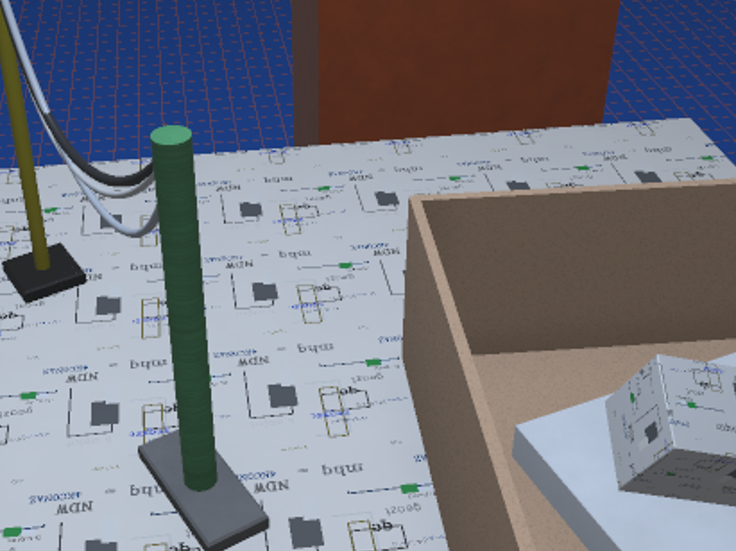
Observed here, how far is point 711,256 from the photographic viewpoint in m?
0.965

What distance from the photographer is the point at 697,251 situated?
0.960 meters

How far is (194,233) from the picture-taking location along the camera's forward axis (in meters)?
0.709

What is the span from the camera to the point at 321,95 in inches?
78.50

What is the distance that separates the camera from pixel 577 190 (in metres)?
0.910

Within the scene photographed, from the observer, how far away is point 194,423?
0.799 meters

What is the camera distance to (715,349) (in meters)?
1.012

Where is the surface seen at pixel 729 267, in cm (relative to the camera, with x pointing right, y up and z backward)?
(31.3, 0.8, -97.5)

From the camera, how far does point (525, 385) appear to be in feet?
3.169

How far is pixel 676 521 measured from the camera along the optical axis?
2.630ft
